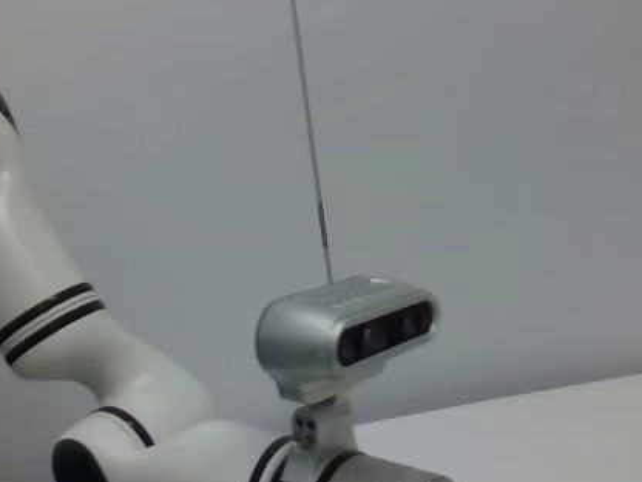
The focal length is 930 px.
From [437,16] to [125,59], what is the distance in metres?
0.290

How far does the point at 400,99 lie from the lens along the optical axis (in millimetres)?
875

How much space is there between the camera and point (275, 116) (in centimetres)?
85.7

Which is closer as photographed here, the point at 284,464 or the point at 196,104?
the point at 284,464

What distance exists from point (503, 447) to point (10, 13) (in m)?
0.565

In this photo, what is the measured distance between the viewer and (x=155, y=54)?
32.76 inches

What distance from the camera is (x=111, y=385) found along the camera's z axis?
51.1 cm

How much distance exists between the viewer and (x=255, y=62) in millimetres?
848

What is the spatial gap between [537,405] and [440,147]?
0.265 meters

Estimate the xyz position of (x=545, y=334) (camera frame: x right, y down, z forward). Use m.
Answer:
(0.223, 0.092, 0.929)

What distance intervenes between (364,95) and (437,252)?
16.7 centimetres

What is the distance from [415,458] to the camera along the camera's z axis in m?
0.811

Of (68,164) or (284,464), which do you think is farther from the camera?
(68,164)

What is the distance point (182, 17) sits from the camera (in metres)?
0.832

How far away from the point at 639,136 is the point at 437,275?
0.798 ft

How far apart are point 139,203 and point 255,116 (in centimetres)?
13.1

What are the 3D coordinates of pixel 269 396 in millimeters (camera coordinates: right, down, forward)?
(-49, 147, 891)

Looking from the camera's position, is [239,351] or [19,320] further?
[239,351]

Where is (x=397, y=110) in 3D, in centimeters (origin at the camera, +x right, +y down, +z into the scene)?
(7.2, -12.3, 87.6)

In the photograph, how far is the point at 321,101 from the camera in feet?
2.830

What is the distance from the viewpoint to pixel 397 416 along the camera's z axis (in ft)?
3.008
